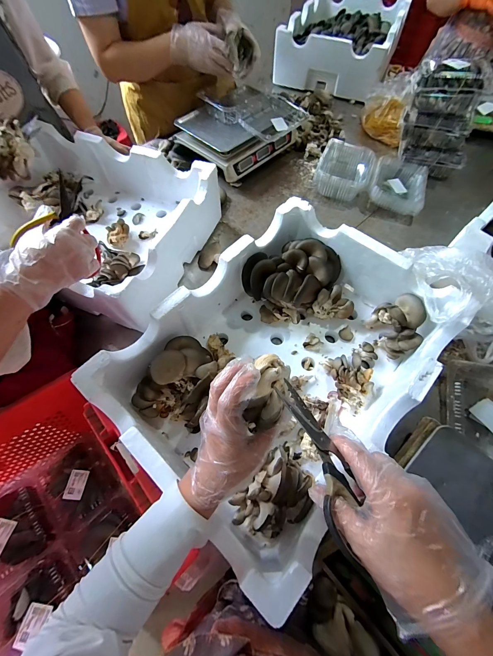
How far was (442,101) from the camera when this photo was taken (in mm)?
772

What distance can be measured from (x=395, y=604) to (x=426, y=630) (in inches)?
0.81

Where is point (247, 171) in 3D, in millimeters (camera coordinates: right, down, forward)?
(5, -517, 896)

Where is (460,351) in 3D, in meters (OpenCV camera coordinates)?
(0.501, 0.055, 0.635)

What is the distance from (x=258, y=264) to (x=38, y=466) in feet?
2.440

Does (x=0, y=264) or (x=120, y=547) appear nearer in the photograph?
(x=120, y=547)

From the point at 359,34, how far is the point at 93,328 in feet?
5.290

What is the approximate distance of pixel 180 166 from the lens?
0.849m

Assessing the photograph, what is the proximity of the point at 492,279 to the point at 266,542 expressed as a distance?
0.596 metres

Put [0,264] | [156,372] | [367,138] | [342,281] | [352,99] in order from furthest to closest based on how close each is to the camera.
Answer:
[352,99] > [367,138] > [342,281] > [156,372] > [0,264]

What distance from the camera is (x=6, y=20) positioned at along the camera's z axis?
2.262 feet

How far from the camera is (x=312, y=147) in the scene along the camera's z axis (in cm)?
101.3

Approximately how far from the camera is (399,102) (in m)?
0.981

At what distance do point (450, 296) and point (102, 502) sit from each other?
0.877 meters

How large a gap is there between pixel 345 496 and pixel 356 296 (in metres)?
0.503

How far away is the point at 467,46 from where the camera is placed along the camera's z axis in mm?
1124

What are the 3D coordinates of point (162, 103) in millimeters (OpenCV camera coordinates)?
(-301, -804, 972)

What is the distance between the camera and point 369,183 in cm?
82.0

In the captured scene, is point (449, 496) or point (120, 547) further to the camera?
point (449, 496)

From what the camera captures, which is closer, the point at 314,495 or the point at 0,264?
the point at 314,495

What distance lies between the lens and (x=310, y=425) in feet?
0.973

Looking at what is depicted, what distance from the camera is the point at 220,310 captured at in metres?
0.640

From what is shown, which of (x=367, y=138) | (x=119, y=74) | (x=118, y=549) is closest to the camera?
(x=118, y=549)
